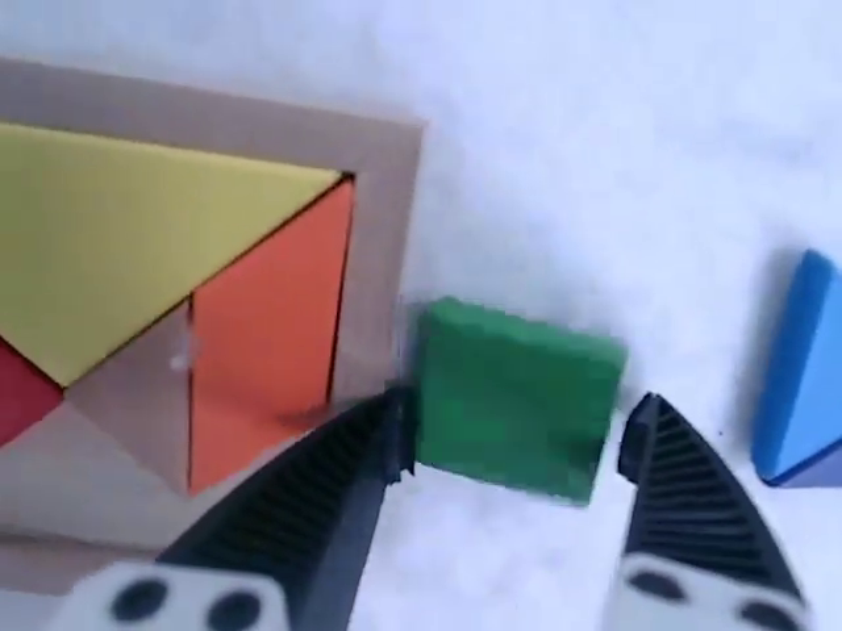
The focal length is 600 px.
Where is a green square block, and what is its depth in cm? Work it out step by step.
Location: (516, 396)
Opposite edges: (405, 378), (610, 422)
Span in the image = sqrt((610 - 405)^2 + (422 - 378)^2) = 210 px
Actual span ≈ 4.4 cm
Distance from the camera = focal length * actual span / span in the image = 600 * 4.4 / 210 = 12.6 cm
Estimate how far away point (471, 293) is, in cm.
12.4
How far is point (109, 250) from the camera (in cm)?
11.5
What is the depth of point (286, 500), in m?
0.093
